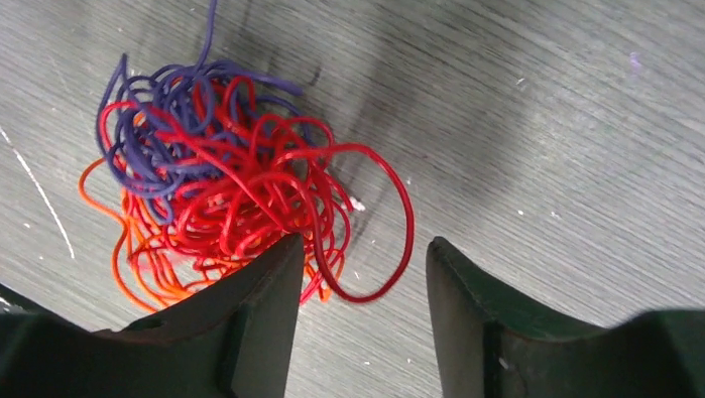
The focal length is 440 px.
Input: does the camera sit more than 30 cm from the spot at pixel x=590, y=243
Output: No.
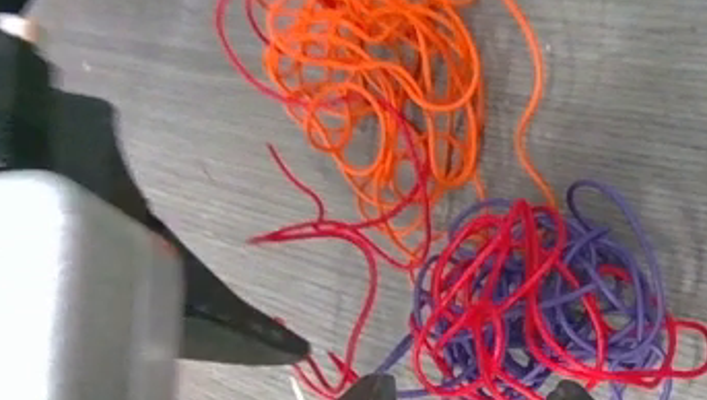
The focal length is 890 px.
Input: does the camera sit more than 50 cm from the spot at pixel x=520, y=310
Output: No.
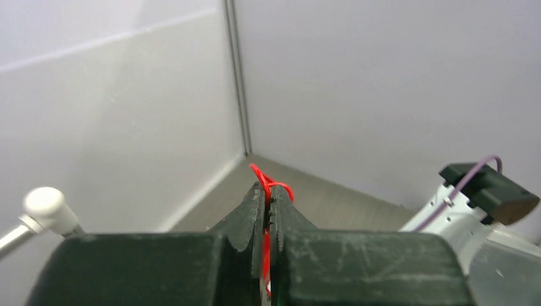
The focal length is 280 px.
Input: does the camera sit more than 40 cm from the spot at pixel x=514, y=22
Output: Yes.
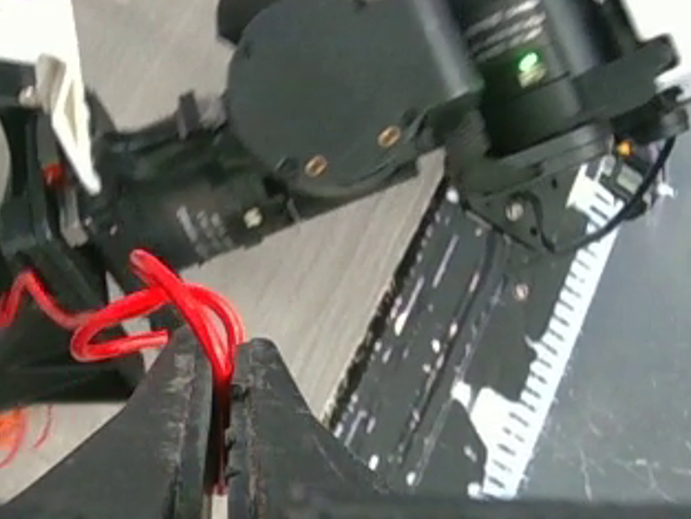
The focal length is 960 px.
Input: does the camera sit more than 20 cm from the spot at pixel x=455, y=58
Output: Yes.
